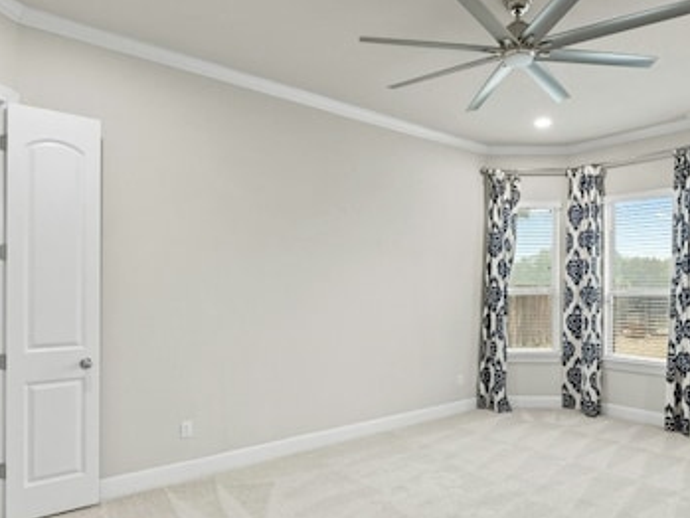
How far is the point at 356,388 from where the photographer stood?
5.03 m

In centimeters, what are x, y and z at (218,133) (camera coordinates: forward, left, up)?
(435, 90, 92)

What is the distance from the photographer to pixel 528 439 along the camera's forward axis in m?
4.73

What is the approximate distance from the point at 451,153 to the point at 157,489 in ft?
13.4

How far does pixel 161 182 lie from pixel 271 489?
223 cm

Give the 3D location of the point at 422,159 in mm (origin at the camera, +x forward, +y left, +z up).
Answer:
(5617, -807, 999)

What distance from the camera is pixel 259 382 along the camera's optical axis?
176 inches

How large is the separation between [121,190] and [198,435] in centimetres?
178

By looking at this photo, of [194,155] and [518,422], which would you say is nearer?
[194,155]

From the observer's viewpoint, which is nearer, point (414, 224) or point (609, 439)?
point (609, 439)

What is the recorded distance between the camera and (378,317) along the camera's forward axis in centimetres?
523

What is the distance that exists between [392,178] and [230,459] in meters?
2.83

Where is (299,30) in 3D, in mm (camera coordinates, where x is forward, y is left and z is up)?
(3604, 253, 1412)

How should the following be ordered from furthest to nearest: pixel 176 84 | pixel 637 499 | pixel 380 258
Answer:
pixel 380 258 → pixel 176 84 → pixel 637 499

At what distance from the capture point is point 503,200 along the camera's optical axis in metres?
5.94

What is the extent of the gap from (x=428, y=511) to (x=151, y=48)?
11.6 feet

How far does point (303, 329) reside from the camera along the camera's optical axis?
4.73m

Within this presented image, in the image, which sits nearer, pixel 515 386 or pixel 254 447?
pixel 254 447

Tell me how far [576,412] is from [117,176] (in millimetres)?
4773

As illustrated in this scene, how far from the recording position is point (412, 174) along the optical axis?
18.2 ft

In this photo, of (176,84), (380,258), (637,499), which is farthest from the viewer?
(380,258)

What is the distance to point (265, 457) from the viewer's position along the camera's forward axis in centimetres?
444

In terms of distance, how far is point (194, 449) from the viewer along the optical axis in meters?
4.16
